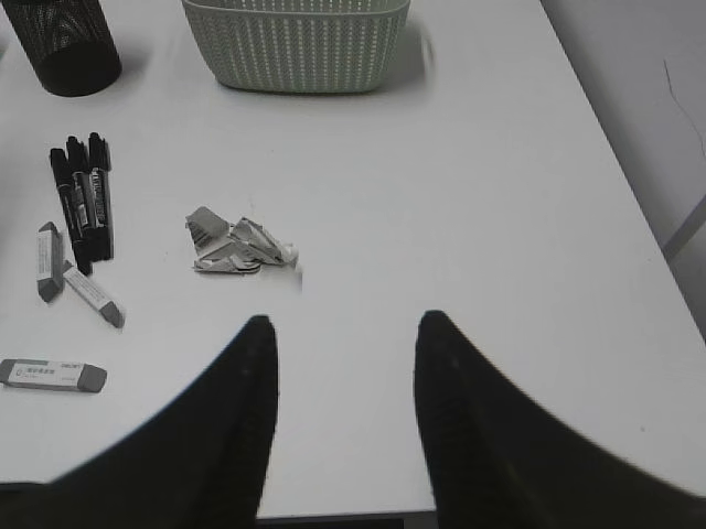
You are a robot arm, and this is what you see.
Q: Which one's further back, the spot at (683,123) or the spot at (459,498)?
A: the spot at (683,123) B: the spot at (459,498)
A: A
Q: Find the depth of the spot at (595,236).
A: 35.3 inches B: 16.7 inches
A: B
Q: What's the distance to the spot at (566,227) from the camera position?
A: 16.9 inches B: 7.8 inches
A: A
Q: Depth of the spot at (446,268) from the viewer?
A: 75.0 inches B: 34.5 inches C: 7.3 inches D: 15.8 inches
A: D
Q: Distance of the spot at (628,321) from the lens?
A: 37.4 inches B: 9.5 inches C: 23.7 inches D: 15.0 inches
A: D
Q: The spot at (193,132) — depth?
A: 4.2 inches B: 6.9 inches C: 19.0 inches D: 11.4 inches
A: C
